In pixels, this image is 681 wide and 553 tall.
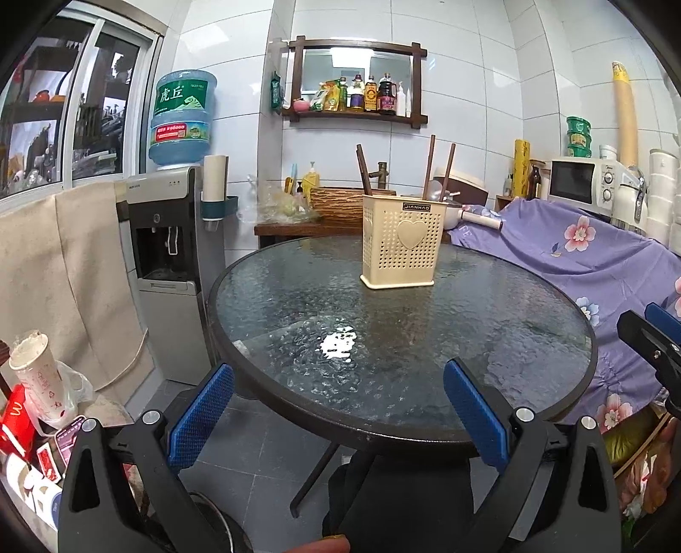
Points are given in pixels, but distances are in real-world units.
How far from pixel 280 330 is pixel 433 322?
0.207 meters

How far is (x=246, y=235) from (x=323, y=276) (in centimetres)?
70.9

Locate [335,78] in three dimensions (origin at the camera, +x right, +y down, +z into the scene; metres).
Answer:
(-0.024, -1.161, 1.115)

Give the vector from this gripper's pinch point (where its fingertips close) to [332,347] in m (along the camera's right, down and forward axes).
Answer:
(-0.008, 0.035, 0.160)

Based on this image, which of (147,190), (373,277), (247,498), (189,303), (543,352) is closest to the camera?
(543,352)

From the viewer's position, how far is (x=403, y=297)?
1.379 ft

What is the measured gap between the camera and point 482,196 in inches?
44.23

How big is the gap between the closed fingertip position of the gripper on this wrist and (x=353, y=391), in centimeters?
11.7

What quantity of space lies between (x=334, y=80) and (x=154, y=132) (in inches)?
36.32

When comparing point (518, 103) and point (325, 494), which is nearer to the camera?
point (325, 494)

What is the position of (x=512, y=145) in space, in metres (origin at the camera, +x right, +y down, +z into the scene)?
(1.081, -0.880, 1.191)

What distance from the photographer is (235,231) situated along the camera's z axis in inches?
41.68

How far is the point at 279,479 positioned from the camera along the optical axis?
2.298ft

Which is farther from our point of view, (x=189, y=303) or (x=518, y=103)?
(x=518, y=103)

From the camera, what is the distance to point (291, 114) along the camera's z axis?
45.30 inches

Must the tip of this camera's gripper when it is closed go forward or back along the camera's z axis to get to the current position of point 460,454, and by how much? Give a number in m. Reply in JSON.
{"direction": "forward", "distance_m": 0.034}

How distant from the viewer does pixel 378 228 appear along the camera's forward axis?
40.3cm

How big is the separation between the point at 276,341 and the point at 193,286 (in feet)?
2.359

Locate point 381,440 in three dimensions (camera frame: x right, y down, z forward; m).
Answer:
(0.032, 0.120, 0.176)

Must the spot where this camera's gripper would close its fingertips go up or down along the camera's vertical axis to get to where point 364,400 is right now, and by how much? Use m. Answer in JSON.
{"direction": "down", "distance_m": 0.067}

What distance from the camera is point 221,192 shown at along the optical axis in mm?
805

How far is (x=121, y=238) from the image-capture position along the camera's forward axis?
2.432 ft

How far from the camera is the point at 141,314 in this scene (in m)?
0.884

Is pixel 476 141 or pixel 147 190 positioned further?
pixel 476 141

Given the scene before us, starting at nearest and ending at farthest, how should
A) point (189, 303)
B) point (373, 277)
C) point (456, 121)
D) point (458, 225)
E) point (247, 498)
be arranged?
point (373, 277), point (247, 498), point (189, 303), point (458, 225), point (456, 121)

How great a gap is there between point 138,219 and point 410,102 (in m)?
1.418

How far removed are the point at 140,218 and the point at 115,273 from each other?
232 millimetres
